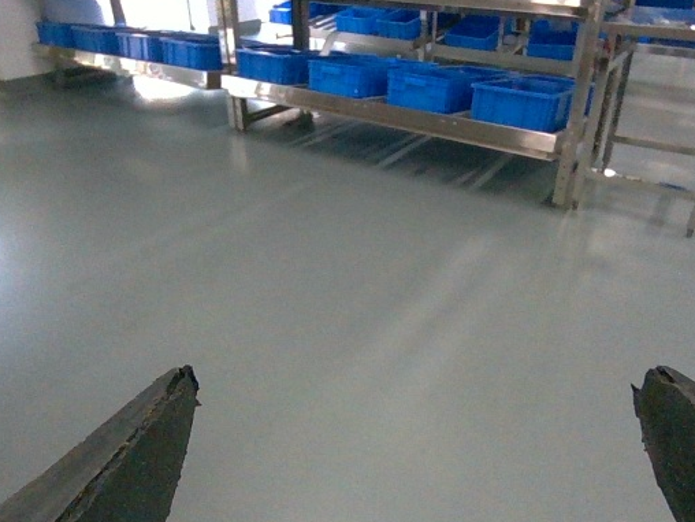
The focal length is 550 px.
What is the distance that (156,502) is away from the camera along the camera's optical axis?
0.086 meters

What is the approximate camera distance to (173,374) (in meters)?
0.095

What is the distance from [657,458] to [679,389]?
13 mm

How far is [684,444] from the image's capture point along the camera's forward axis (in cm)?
8.5

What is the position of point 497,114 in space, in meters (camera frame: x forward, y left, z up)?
(2.256, -0.619, 0.608)

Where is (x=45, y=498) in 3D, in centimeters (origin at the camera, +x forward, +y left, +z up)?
(6.9, 3.7, -2.9)

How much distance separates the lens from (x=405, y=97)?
8.218 feet

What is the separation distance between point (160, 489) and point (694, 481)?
0.083 metres

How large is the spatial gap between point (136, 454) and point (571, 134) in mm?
2409

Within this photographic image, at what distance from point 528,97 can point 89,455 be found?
2.305 meters

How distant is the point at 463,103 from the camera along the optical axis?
2.539m

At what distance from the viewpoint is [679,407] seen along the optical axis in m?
0.089

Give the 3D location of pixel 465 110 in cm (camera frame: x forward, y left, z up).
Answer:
(256.8, -55.5, 71.0)

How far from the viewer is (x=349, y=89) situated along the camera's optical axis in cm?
259.8

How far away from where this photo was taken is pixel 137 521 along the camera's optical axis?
8.0 centimetres

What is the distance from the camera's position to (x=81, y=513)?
2.63 inches
